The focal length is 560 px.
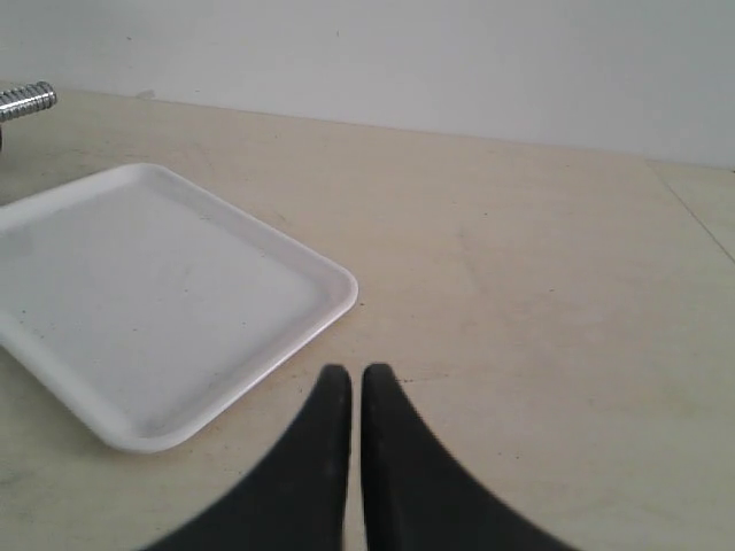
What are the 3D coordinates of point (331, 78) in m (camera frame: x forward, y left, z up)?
(0.645, 0.038, 0.198)

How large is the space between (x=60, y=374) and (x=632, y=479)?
12.63 inches

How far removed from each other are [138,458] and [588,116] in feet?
1.897

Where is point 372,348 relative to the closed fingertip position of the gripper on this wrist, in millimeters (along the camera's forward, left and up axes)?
(248, -4, -29)

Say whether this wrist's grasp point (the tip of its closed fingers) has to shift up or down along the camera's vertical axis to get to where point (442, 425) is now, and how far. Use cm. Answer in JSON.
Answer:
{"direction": "down", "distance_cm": 6.4}

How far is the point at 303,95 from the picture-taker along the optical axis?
2.167 ft

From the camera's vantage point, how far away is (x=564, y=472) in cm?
30.5

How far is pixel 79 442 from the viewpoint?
294mm

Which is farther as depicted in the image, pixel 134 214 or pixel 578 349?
pixel 134 214

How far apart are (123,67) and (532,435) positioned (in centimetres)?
58.5

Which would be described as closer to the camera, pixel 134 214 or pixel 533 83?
pixel 134 214

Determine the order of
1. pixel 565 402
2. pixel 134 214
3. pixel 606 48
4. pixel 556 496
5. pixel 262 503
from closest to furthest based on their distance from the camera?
pixel 262 503 → pixel 556 496 → pixel 565 402 → pixel 134 214 → pixel 606 48

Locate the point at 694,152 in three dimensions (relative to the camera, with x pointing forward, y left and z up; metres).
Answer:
(0.670, -0.386, 0.118)

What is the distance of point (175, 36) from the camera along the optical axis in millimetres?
628

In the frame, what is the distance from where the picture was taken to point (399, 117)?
2.192ft

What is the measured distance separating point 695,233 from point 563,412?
0.294 metres

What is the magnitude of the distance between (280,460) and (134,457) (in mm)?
244

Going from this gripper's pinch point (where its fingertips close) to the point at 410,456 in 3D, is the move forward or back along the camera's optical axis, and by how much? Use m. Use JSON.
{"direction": "back", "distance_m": 0.039}

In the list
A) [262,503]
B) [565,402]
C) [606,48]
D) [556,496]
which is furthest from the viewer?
[606,48]

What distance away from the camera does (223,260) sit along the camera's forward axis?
1.411 feet

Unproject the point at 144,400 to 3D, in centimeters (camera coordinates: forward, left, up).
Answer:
(31.9, 12.4, -8.3)

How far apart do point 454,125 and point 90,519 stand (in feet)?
1.778

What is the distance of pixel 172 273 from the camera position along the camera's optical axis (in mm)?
410

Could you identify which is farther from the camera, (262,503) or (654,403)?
(654,403)

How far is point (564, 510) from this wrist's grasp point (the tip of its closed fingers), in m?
0.216

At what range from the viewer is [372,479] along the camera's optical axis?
94 millimetres

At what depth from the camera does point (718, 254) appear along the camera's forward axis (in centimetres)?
50.5
